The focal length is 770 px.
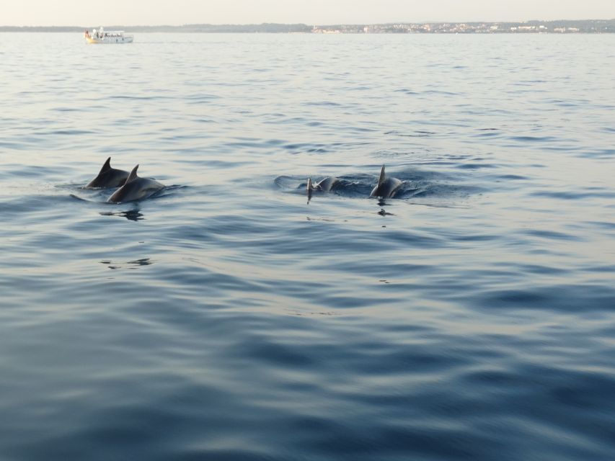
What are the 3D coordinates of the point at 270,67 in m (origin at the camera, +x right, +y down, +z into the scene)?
(-3.31, -14.71, 69.62)

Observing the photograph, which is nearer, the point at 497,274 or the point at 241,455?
the point at 241,455

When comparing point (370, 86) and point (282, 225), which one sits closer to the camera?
point (282, 225)

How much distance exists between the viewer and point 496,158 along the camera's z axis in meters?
22.3

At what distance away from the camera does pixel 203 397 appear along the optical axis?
21.7 feet

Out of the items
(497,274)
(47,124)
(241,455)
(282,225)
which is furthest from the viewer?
(47,124)

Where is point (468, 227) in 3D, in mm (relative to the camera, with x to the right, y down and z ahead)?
(2918, -59, 14023)

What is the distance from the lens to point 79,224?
13883mm

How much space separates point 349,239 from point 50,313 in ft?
18.2

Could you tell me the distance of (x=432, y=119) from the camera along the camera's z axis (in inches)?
1286

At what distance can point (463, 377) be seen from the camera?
7191 millimetres

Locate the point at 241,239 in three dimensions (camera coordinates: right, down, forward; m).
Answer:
(-1.12, 0.15, 13.05)

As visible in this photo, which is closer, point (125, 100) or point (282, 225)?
point (282, 225)

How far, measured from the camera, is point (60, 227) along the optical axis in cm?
1363

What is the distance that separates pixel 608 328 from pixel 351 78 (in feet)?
161

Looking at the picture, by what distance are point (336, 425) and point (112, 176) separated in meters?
12.2

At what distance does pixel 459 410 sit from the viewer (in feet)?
21.2

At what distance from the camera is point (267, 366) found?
7.35 meters

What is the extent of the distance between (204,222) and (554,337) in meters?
7.54

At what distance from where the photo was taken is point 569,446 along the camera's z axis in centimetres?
590

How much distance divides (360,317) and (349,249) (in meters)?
3.51

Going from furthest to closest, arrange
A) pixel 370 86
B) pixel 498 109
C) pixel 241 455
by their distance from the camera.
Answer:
pixel 370 86, pixel 498 109, pixel 241 455

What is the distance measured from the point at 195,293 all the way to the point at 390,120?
940 inches
